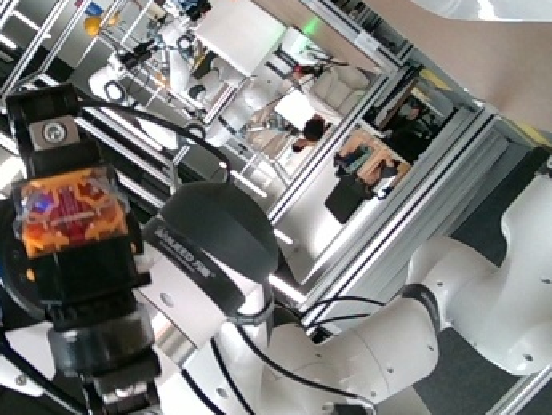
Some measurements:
1. Compute the depth of the surface at (357,60) in camera coordinates.
96.0 inches.
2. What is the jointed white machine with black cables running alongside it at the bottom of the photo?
A robot arm
3. If I'm looking through this camera, how far away is the surface at (394,324)?
34.6 inches.
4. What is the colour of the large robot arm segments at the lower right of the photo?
White
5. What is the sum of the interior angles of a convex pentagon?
The interior angles of a convex pentagon add up to 540 degrees.
6. How far back from the spot at (69,212) is the surface at (533,45) along the optical axis?
27.3 inches.
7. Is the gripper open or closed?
It is not possible to tell from this photo whether the gripper is open or closed.
